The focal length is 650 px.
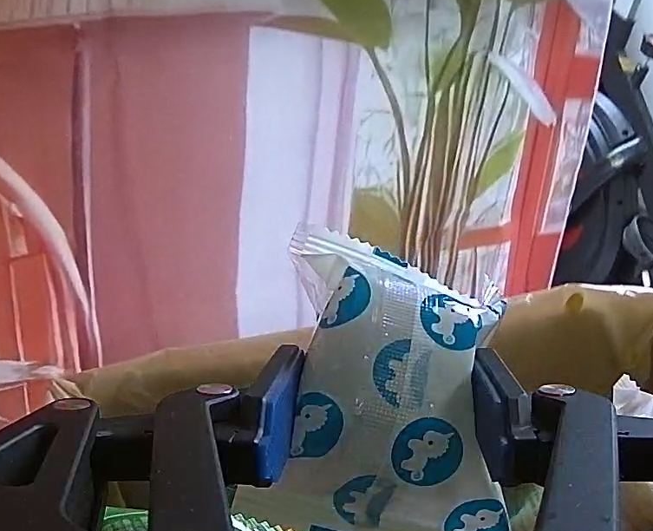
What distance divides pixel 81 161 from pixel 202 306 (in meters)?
0.147

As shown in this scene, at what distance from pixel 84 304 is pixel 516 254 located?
0.424 meters

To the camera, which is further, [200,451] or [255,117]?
[255,117]

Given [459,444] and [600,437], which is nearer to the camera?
[600,437]

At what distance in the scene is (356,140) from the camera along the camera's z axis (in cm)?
46.3

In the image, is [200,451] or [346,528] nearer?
[200,451]

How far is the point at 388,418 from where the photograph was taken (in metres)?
0.129

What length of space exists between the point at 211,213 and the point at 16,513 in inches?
14.29

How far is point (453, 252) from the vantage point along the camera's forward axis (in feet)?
1.852

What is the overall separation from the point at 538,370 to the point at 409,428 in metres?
0.169

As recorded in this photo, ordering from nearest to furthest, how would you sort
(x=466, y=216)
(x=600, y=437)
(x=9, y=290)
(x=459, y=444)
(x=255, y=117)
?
(x=600, y=437) < (x=459, y=444) < (x=9, y=290) < (x=255, y=117) < (x=466, y=216)

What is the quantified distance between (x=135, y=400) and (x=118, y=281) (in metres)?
0.201

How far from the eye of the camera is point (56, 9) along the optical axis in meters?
0.298

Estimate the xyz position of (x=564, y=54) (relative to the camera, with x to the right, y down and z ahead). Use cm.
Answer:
(22.2, -19.6, 54.9)

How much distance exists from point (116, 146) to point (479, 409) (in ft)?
0.983

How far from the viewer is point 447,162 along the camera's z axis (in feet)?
1.671

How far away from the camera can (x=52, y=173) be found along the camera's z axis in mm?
344

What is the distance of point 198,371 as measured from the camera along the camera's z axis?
229 millimetres

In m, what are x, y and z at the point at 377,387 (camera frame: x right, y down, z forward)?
(0.010, 0.025, 0.130)

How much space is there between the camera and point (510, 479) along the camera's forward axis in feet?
0.330

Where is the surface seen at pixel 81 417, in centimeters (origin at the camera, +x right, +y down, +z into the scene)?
(-3.8, 2.4, 9.3)

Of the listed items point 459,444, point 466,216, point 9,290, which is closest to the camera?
point 459,444

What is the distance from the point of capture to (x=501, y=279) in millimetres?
630
